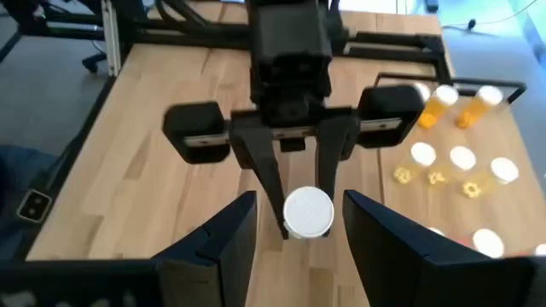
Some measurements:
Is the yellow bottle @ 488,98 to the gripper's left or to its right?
right

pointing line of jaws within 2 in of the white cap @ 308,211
yes

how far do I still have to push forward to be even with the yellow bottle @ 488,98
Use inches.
9.5 in

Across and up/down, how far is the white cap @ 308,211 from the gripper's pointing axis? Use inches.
0.2 in to the right; 0.9 in down

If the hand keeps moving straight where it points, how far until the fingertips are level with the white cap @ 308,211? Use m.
0.029 m

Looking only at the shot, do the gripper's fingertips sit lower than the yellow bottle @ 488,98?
yes

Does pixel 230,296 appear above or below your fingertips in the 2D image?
below

